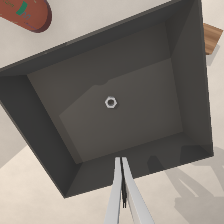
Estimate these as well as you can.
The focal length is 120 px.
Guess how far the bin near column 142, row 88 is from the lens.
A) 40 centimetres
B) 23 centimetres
B
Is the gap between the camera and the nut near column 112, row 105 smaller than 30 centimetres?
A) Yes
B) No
A
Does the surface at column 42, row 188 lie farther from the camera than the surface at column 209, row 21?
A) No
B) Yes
B
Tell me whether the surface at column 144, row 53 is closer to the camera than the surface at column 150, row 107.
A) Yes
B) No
A
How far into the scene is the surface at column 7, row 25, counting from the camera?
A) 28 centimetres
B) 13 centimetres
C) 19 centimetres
C
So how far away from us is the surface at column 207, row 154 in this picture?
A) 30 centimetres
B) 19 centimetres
B
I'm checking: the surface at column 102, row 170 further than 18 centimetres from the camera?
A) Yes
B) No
A
